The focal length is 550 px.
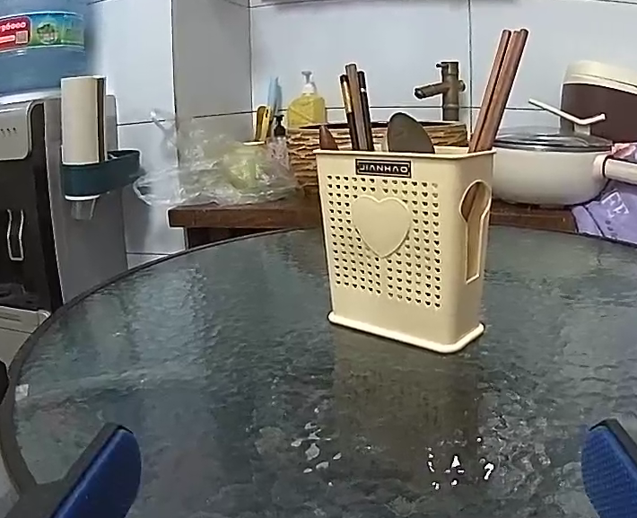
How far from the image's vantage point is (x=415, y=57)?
1338 mm

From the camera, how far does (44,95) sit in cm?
97.3

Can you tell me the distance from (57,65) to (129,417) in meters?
0.932

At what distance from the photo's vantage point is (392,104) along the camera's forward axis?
1.388 meters

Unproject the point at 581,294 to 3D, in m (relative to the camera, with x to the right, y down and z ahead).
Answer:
(0.274, 0.037, 0.530)

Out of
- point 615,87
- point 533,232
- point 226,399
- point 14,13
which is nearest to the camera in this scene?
point 226,399

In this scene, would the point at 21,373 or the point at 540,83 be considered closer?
the point at 21,373

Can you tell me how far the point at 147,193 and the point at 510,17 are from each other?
96.7cm

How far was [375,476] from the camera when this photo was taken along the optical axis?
0.286 metres

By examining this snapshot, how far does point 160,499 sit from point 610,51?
139.0 cm

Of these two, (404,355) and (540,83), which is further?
(540,83)

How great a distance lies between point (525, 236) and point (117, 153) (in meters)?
0.819

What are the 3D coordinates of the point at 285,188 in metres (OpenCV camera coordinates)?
(-0.068, -0.144, 1.131)

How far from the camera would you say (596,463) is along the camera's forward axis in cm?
10.2

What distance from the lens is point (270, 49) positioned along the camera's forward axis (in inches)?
56.56

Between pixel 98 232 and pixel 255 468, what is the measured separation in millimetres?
967

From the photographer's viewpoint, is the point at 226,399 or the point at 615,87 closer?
the point at 226,399

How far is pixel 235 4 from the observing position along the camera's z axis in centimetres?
134.0

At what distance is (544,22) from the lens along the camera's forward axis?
121.7 centimetres

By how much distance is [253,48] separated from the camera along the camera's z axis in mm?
1449

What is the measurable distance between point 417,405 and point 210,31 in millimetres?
1136

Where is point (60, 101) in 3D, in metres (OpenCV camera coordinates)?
(-0.504, -0.303, 0.960)

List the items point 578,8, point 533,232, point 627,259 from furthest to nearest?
1. point 578,8
2. point 533,232
3. point 627,259
